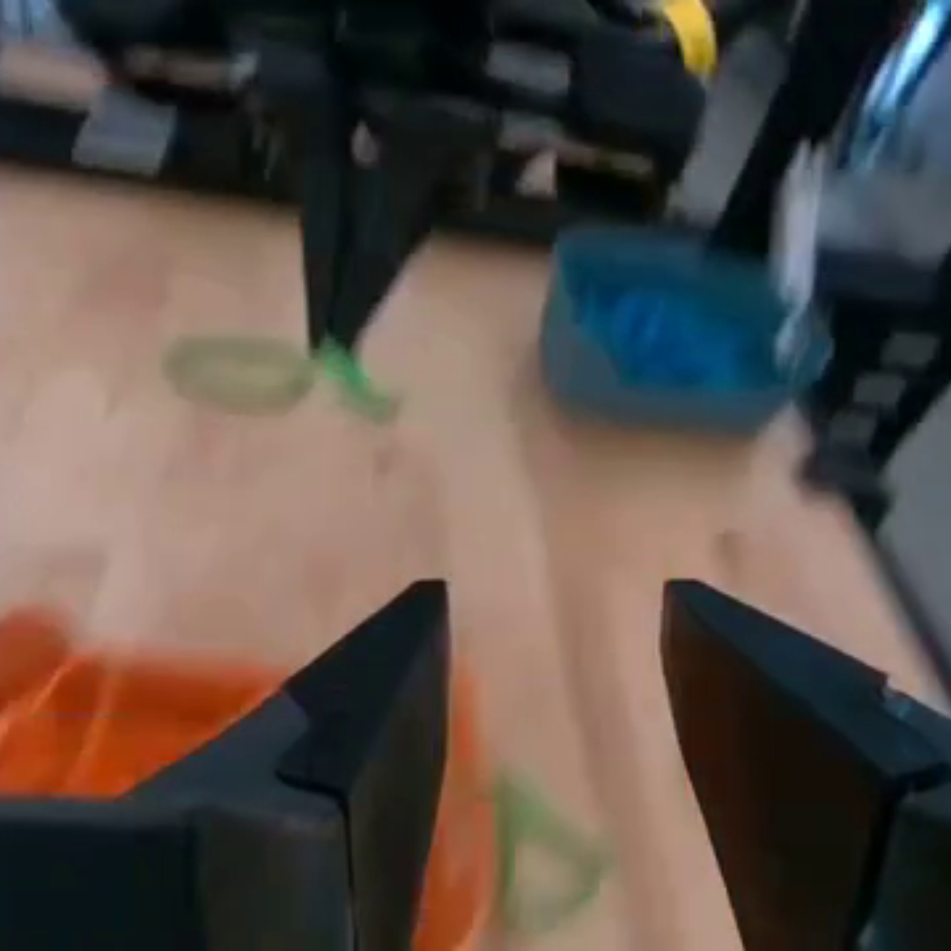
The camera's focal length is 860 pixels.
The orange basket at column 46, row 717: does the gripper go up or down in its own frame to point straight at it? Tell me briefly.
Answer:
Shift down.
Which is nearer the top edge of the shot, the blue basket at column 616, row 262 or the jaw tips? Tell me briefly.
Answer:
The blue basket at column 616, row 262 is closer to the top edge than the jaw tips.
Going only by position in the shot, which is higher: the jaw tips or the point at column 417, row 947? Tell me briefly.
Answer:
The jaw tips are higher in the shot.
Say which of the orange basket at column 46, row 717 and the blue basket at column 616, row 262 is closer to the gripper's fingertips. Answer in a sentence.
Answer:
Of the blue basket at column 616, row 262 and the orange basket at column 46, row 717, the fingertips are closer to the orange basket.
